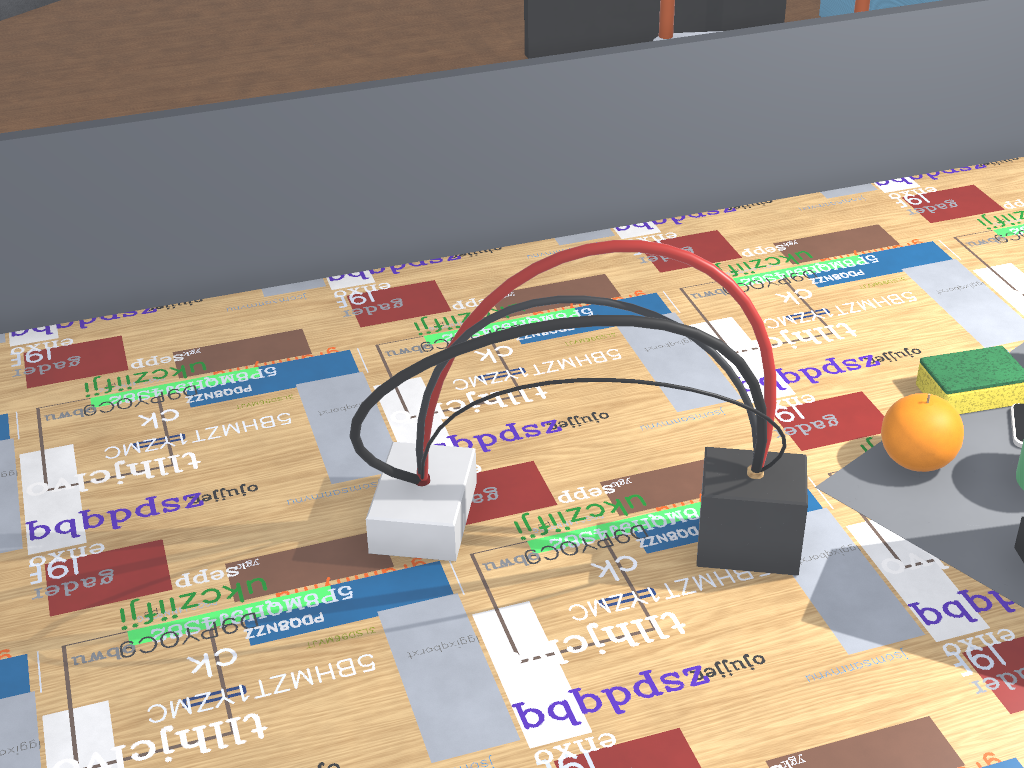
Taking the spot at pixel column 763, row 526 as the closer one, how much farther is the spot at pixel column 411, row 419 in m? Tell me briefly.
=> 0.24m, approximately.
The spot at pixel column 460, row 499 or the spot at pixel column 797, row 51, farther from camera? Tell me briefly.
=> The spot at pixel column 797, row 51 is farther.
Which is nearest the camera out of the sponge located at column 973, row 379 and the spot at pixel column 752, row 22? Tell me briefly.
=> Going with the sponge located at column 973, row 379.
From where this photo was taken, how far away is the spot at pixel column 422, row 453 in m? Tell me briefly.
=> The spot at pixel column 422, row 453 sits about 1.41m away.
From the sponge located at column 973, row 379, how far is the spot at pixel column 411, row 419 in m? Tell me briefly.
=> Roughly 0.60m.
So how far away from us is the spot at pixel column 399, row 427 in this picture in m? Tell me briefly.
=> Roughly 1.59m from the viewpoint.
